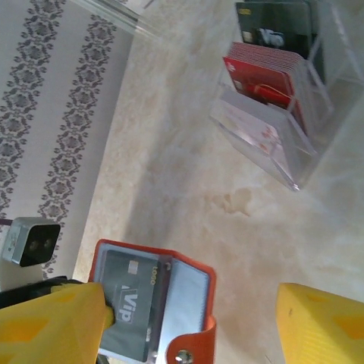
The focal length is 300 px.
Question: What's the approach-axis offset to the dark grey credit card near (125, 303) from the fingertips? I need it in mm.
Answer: 118 mm.

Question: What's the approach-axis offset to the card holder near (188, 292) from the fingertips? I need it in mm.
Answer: 92 mm.

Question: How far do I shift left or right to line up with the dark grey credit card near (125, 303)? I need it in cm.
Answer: Left 5.6 cm.

